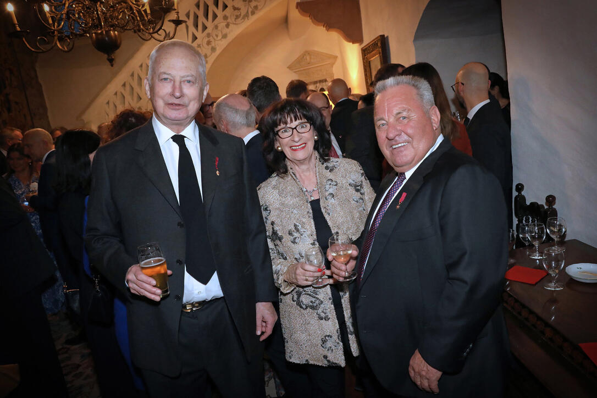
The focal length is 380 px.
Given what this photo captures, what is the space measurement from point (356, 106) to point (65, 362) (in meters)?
4.10

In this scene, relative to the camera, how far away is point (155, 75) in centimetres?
164

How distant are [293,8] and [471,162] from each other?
8.83 metres

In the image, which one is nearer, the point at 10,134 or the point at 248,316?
the point at 248,316

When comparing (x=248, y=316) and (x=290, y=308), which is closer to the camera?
(x=248, y=316)

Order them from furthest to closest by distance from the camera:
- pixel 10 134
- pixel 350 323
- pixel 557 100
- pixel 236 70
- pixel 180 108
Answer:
pixel 236 70 > pixel 10 134 > pixel 557 100 > pixel 350 323 > pixel 180 108

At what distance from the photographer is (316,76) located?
10.5 m

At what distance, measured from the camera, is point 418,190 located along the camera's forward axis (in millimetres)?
1409

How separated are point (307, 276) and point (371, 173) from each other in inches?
95.1

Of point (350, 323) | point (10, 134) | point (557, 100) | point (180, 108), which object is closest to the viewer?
point (180, 108)

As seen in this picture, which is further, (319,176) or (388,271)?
(319,176)

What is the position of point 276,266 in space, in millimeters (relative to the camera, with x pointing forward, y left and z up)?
(2051, 117, -364)

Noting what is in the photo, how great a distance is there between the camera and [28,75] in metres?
8.87

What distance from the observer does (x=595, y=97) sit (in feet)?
7.32

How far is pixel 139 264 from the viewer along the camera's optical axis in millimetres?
1396

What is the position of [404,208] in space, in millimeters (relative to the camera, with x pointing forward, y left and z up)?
(1424, -397, -36)

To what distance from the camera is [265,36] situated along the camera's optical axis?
10102 mm

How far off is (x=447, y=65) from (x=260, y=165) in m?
3.74

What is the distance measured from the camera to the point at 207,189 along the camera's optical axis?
164 centimetres

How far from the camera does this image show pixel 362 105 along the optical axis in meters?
4.30

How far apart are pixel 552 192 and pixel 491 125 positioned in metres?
0.72

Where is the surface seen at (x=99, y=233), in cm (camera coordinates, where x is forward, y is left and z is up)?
(160, 84, -14)

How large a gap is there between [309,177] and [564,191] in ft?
6.12
